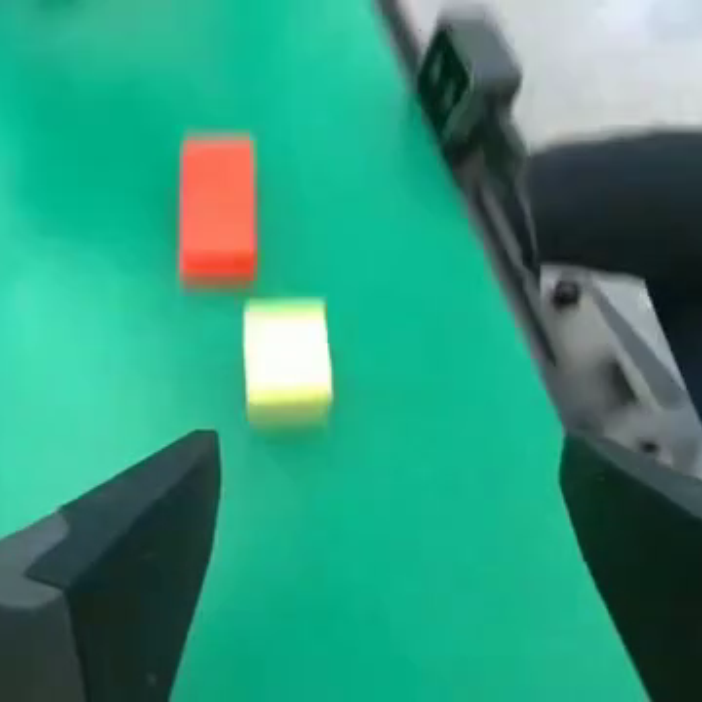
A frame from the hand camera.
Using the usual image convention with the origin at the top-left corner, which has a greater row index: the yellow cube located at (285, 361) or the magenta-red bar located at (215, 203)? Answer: the yellow cube
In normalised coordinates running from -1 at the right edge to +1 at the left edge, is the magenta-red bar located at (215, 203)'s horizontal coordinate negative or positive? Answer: positive
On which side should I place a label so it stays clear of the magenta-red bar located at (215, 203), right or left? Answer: right
